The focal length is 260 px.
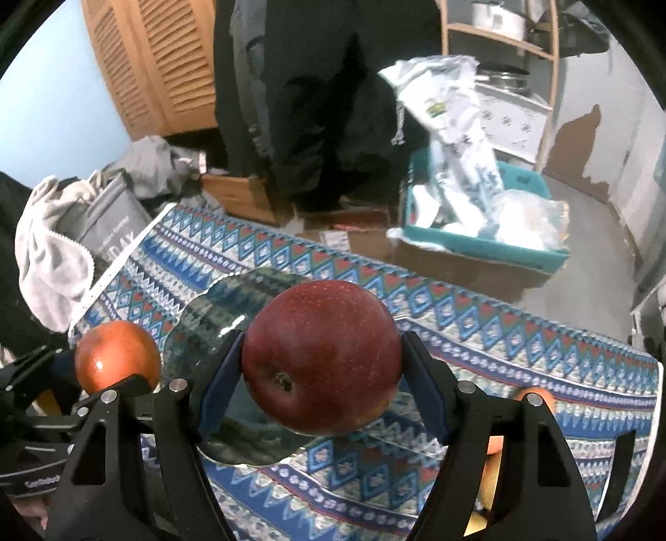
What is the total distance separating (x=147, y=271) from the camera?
0.42 m

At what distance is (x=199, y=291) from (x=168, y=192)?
0.56 meters

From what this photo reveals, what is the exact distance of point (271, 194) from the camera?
0.83 metres

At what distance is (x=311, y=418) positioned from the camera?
0.08 m

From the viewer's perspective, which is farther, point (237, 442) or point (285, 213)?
point (285, 213)

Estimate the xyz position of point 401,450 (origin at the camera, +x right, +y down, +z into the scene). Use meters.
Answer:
(0.079, 0.182, 0.201)

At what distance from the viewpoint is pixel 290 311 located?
0.289 ft

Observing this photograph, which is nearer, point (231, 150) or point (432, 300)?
point (432, 300)

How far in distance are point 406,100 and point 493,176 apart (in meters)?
0.27

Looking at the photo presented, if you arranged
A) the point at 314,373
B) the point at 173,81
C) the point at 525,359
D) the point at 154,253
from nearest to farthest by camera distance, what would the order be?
the point at 314,373 < the point at 525,359 < the point at 154,253 < the point at 173,81

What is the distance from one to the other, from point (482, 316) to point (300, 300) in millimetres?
275

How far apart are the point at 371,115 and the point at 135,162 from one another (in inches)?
29.50

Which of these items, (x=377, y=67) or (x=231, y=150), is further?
(x=231, y=150)

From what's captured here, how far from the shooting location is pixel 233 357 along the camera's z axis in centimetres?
9.5

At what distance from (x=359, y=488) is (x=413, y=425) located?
8.5 cm

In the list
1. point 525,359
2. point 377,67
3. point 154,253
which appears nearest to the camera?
point 525,359

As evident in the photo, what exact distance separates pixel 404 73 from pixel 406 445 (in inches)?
19.64

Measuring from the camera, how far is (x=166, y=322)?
361 mm

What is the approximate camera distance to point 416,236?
0.42 m

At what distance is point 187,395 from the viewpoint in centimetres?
6.8

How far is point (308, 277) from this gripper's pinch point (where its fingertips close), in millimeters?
229

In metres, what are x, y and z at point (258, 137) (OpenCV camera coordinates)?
(-0.147, -0.307, 0.530)

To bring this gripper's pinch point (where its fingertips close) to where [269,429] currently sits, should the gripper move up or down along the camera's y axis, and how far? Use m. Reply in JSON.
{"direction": "down", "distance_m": 0.147}

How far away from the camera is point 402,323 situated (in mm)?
273

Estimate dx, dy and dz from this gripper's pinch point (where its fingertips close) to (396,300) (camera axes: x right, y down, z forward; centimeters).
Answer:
(9.2, 0.3, 18.4)

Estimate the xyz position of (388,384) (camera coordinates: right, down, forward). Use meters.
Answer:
(0.024, 0.042, 0.085)

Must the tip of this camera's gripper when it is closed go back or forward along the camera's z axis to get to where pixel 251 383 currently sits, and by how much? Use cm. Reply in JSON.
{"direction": "back", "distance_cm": 3.7}
